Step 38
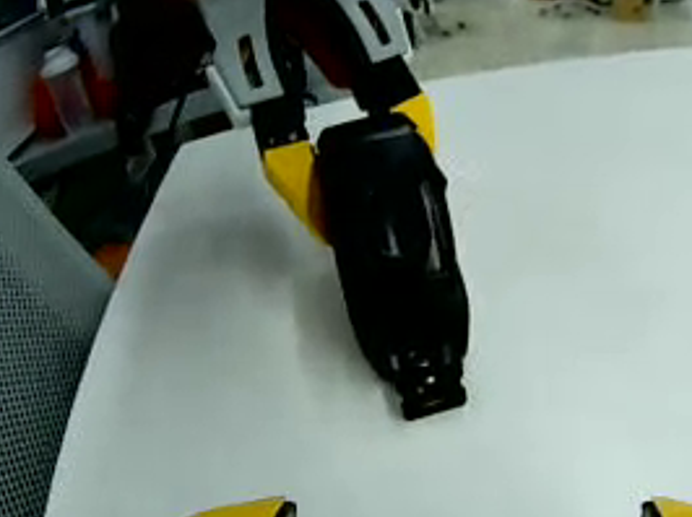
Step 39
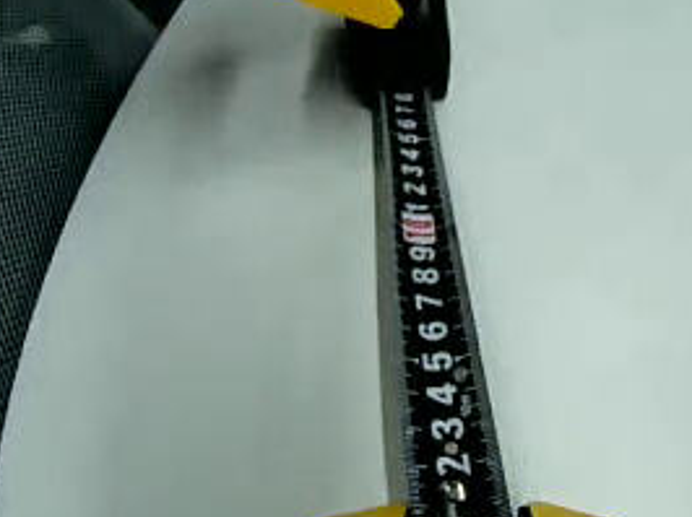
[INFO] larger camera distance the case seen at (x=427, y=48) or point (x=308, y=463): The case seen at (x=427, y=48).
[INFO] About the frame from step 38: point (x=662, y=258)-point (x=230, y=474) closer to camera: Point (x=230, y=474).
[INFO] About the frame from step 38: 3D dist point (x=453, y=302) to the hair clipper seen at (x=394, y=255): 2.7cm.
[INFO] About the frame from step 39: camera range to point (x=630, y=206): 18.1cm.
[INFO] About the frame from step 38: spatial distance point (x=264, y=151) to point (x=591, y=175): 19.4cm.
